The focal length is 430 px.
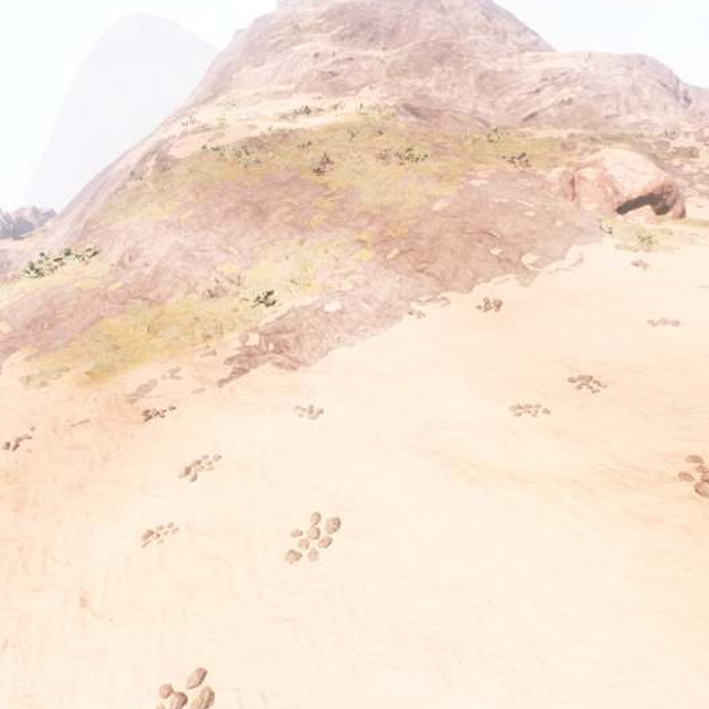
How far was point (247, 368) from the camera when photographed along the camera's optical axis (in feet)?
33.2

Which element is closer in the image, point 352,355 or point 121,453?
point 121,453

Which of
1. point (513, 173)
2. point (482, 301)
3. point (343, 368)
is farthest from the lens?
point (513, 173)

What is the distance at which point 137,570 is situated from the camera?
518 cm

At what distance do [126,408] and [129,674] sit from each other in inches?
221

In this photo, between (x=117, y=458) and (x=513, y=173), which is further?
(x=513, y=173)

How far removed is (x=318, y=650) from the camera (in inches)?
157

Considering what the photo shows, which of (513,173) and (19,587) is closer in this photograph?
(19,587)

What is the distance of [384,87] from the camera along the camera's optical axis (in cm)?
3433

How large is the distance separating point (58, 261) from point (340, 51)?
1387 inches

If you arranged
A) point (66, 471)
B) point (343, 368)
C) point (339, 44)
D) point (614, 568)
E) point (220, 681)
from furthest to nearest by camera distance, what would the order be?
point (339, 44)
point (343, 368)
point (66, 471)
point (614, 568)
point (220, 681)

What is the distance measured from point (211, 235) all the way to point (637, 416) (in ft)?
41.5

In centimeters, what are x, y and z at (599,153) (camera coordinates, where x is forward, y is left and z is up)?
(1848, -1011, 825)

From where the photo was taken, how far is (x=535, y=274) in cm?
1332

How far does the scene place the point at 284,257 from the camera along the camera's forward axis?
44.7 feet

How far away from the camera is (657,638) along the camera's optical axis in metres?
3.70

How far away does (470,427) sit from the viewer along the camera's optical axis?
7204 mm

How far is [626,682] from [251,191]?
639 inches

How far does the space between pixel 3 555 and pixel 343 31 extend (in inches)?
1971

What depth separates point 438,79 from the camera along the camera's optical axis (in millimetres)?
35479

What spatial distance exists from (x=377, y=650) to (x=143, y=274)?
12576 mm

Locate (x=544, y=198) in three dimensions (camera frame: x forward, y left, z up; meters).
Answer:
(17.26, -7.38, 6.05)

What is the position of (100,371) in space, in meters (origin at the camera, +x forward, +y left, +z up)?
(9.90, 5.97, -0.41)
